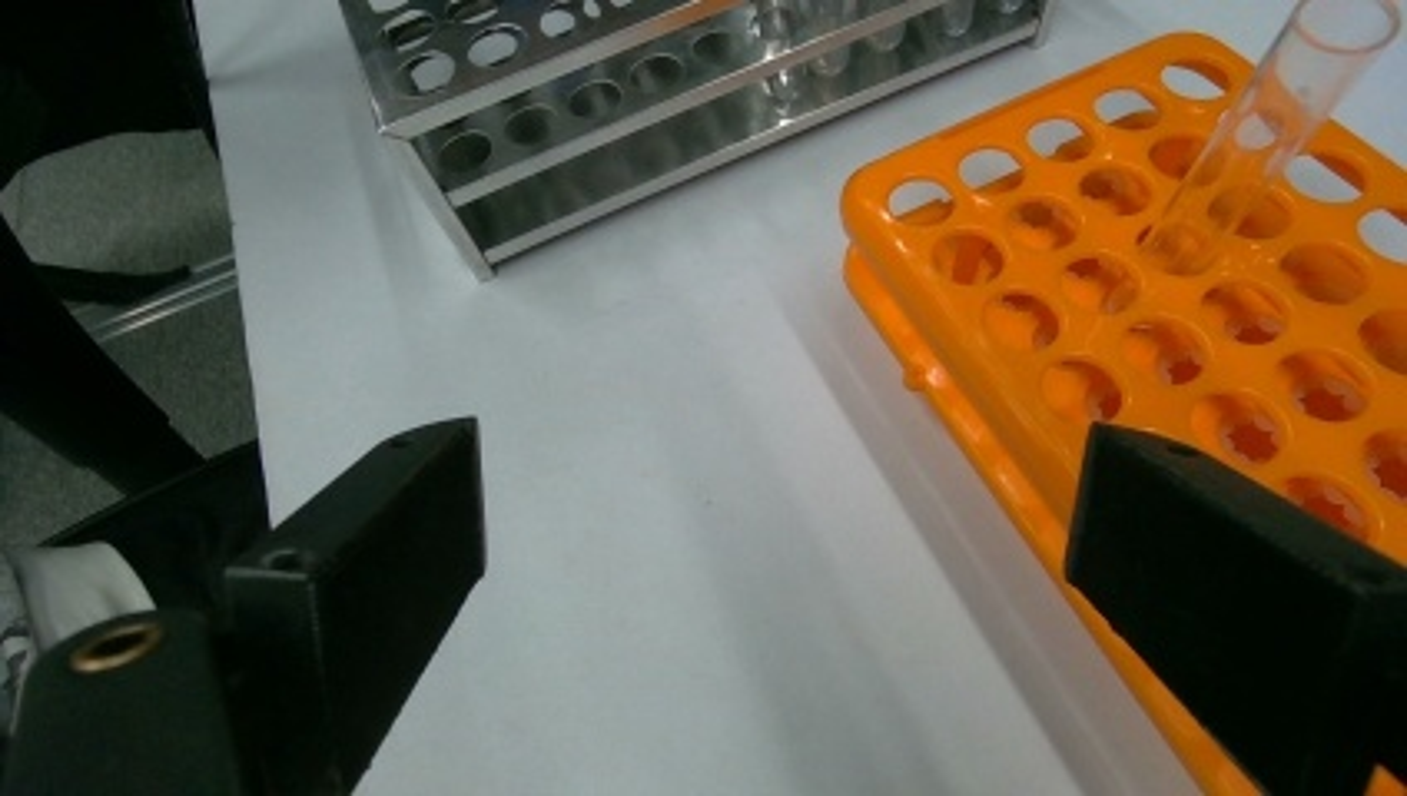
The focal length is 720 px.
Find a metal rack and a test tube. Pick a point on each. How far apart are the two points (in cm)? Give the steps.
Metal rack: pixel (559, 107), depth ≈ 24.2 cm
Test tube: pixel (1335, 34), depth ≈ 12.0 cm
Offset in the image plane ≈ 15.8 cm
Depth offset = 24.2 - 12.0 = 12.2 cm
Total distance = √(offset in the image plane² + depth offset²) = √(15.8² + 12.2²) = 20.0 cm
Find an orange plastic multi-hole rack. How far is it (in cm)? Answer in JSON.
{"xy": [1239, 356], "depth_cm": 16.3}
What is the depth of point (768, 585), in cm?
20.1
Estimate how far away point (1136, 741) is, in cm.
17.1
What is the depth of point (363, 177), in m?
0.306
